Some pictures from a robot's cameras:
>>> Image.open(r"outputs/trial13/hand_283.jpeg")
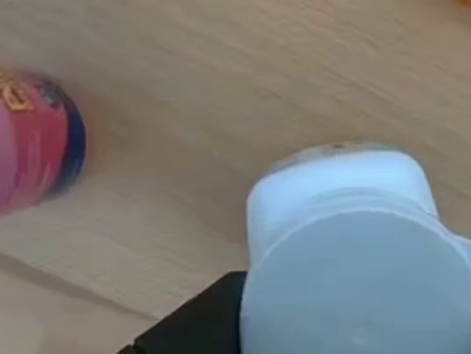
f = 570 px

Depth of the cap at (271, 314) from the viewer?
around 8.6 cm
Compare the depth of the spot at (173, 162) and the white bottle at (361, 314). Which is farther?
the spot at (173, 162)
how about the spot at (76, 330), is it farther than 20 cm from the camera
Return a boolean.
true
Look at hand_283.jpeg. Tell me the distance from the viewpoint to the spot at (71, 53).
around 17.8 cm
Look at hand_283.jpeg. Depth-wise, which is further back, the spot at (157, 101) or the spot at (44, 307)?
the spot at (44, 307)
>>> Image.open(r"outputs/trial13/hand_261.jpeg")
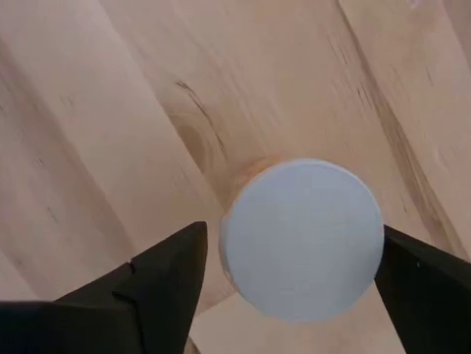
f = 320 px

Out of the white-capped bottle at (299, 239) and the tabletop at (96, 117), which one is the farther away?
the tabletop
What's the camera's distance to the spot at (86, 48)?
around 13.8 cm
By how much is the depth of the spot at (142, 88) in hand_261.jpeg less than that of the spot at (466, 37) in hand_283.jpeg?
2.3 cm
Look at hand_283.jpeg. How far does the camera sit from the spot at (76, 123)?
around 16.9 cm
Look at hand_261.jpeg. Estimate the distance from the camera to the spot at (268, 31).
around 14.1 cm
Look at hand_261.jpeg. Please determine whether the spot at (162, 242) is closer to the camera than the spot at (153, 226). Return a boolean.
true
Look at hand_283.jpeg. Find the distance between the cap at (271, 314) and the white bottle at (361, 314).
around 1.4 cm
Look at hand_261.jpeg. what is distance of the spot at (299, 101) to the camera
around 14.6 cm
